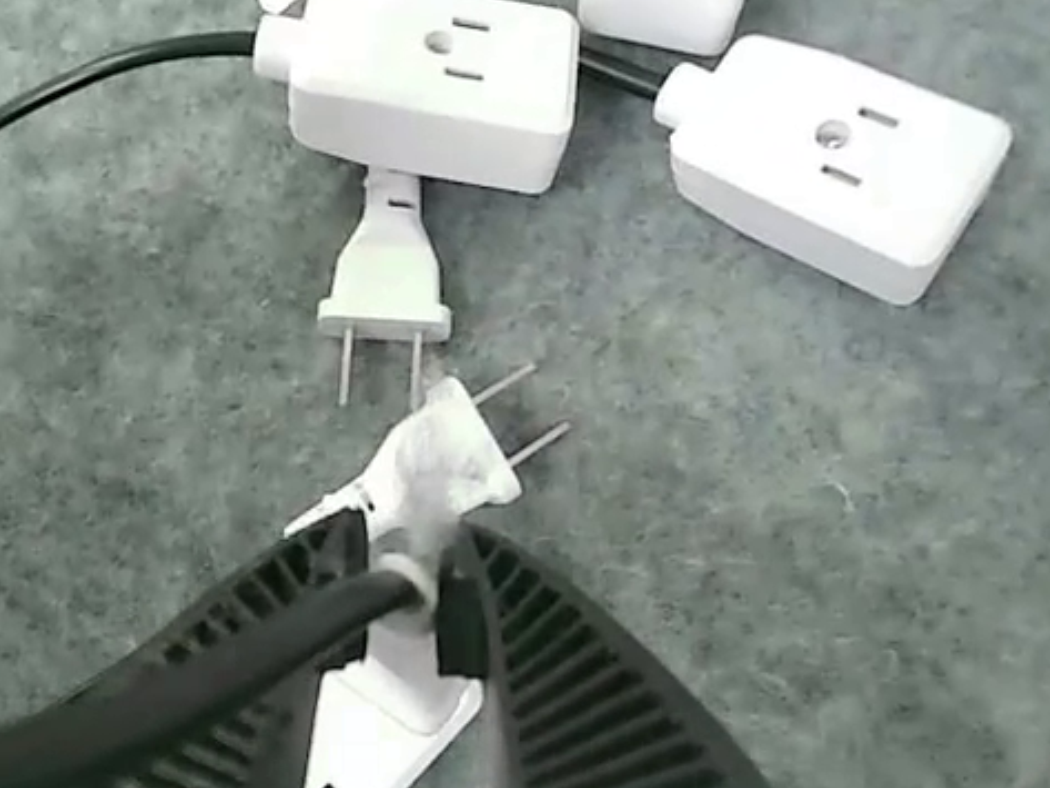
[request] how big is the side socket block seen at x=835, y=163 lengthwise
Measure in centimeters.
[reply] I'd put the side socket block seen at x=835, y=163 at 5.7 centimeters.
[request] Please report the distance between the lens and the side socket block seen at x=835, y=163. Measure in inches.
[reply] Close to 6.6 inches.
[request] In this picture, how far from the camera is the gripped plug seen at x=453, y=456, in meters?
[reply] 0.167 meters from the camera.
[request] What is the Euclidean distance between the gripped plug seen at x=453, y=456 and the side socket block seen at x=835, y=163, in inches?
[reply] ~3.1 inches
